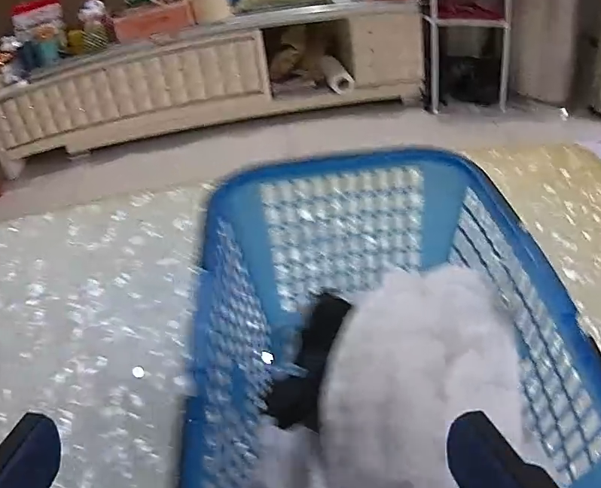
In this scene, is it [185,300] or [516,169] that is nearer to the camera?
[185,300]

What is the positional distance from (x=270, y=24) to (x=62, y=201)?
924 millimetres

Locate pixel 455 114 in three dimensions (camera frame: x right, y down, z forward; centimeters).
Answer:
(57.9, -48.3, 160.8)

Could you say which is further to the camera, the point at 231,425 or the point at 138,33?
the point at 138,33

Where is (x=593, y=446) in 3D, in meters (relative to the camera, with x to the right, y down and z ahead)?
(0.136, 0.087, 0.164)

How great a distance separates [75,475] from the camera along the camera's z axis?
0.910 ft

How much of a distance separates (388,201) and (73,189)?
143.7 cm

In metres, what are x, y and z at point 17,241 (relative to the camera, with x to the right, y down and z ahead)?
(-0.367, -0.010, 0.522)

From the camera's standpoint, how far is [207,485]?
0.16m

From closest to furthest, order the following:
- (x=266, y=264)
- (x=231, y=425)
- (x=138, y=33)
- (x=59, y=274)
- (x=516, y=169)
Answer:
(x=231, y=425) → (x=266, y=264) → (x=59, y=274) → (x=516, y=169) → (x=138, y=33)

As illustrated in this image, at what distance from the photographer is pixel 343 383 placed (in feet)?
0.75

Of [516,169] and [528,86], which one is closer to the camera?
[516,169]

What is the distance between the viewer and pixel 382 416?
0.21m

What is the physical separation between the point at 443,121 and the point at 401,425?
1.53 m

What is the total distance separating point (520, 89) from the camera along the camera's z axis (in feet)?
5.34

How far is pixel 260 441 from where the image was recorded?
23.1cm

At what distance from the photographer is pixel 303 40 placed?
1.70m

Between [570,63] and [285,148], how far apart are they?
1.21 metres

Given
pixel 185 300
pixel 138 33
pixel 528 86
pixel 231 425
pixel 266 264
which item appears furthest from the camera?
pixel 528 86

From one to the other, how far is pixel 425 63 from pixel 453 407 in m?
1.64

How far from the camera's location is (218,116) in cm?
162.2

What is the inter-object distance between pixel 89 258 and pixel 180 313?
0.513 feet

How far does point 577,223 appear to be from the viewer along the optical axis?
44.4cm
